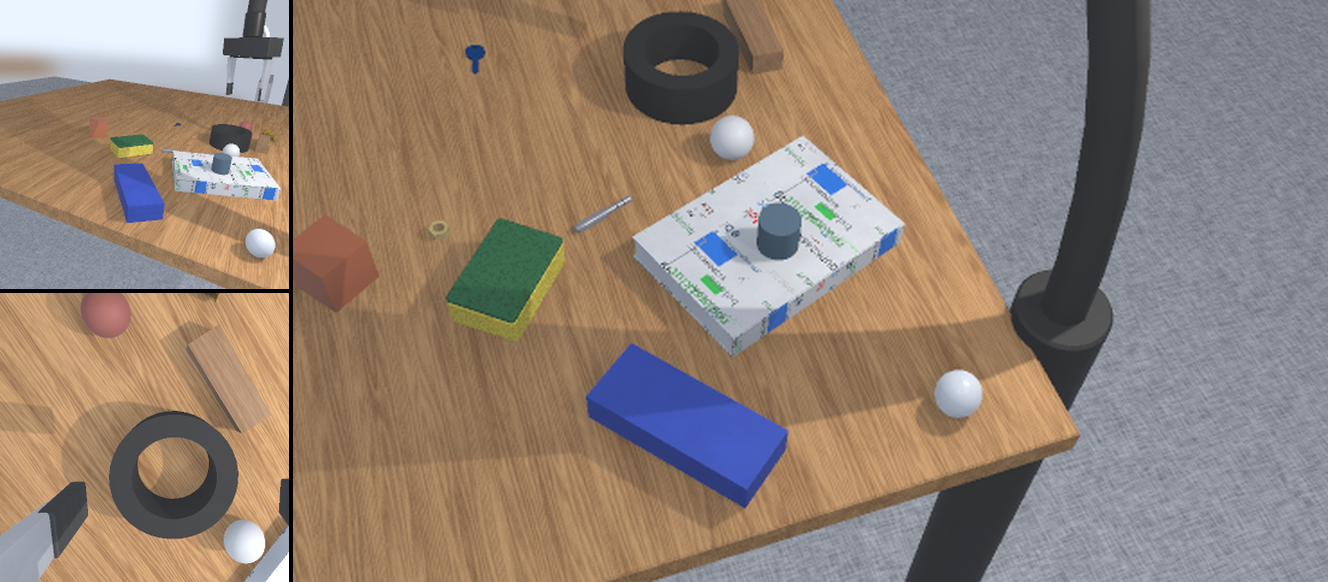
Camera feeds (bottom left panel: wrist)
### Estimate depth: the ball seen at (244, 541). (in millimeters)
~250 millimeters

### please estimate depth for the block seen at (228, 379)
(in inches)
~9.5 inches

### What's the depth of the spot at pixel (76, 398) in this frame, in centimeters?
~28.2 centimeters

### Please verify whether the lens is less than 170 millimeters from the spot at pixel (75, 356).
no

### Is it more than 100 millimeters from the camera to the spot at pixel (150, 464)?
yes

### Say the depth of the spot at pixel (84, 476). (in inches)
~11.6 inches

